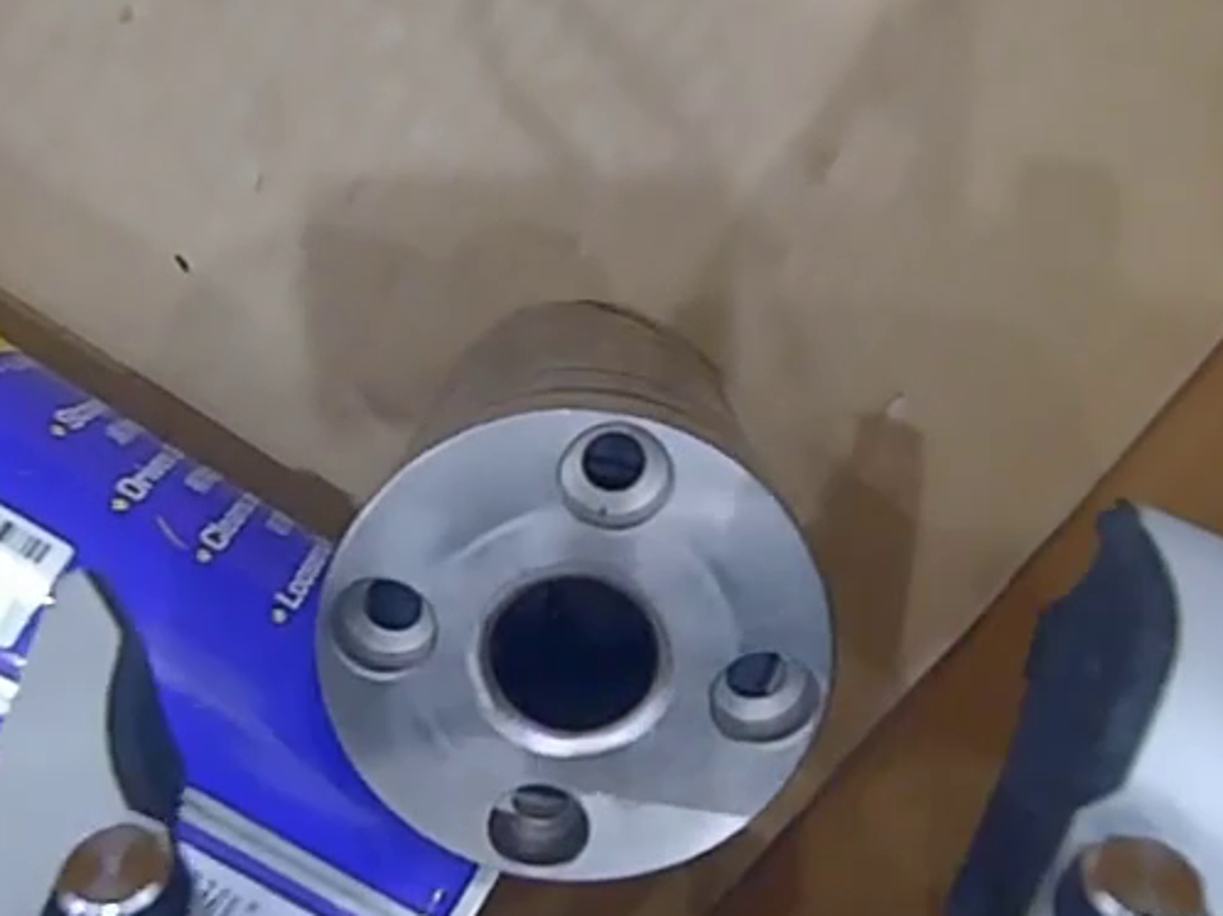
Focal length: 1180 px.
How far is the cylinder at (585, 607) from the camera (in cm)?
12.6
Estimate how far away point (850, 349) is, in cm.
19.1
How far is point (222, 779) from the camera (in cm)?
15.0
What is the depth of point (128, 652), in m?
0.11
